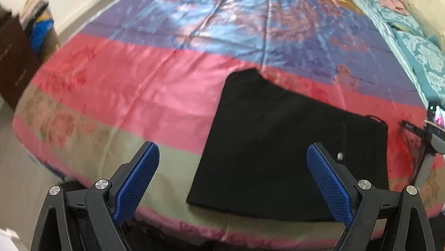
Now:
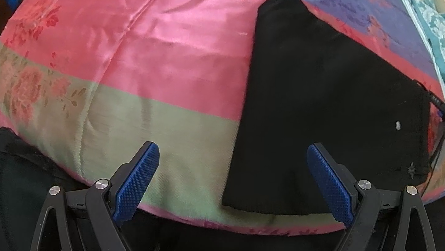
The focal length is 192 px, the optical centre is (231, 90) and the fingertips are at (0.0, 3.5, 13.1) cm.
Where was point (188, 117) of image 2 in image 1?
[173, 151]
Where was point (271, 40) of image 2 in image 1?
[227, 104]
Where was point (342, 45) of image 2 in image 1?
[286, 100]
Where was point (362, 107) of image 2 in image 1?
[298, 145]
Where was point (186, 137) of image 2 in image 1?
[171, 164]
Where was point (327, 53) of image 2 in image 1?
[272, 107]
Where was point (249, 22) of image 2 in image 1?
[219, 90]
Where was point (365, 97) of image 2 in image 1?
[302, 137]
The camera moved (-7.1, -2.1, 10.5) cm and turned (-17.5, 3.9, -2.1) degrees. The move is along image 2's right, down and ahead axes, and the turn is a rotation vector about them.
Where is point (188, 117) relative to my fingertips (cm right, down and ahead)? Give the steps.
In image 1: (173, 151)
Lens distortion: too large to triangulate
Depth by eye ≈ 18.9 cm
Right of the camera ≈ -4.4 cm
Down from the camera ≈ 2.7 cm
From the fingertips = (right, down, depth) - fingertips = (-4.4, 2.7, 18.9) - (0.0, 3.5, 13.1) = (-4.4, -0.8, 5.8) cm
Between the fingers? no
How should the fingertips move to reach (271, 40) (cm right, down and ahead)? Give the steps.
In image 1: (227, 104)
Lens distortion: small
Corrected for the turn = (227, 104) rotated by (17.5, -3.9, 2.1) degrees = (214, 44)
Disparity in x = 214 - 271 = -57 px
Pixels from centre = 214 - 231 = -17 px
Depth = (focal length · move right - pixels from centre · move ahead) / disparity = (192 · (-7.1) - (-17) · 10.5) / (-57) = (-1363.2 - (-178.5)) / (-57) = -1184.7 / (-57) = 20.8 cm
Right of the camera ≈ 4.4 cm
Down from the camera ≈ -5.6 cm
From the fingertips = (right, down, depth) - fingertips = (4.4, -5.6, 20.8) - (0.0, 3.5, 13.1) = (4.4, -9.1, 7.7) cm
Between the fingers? no
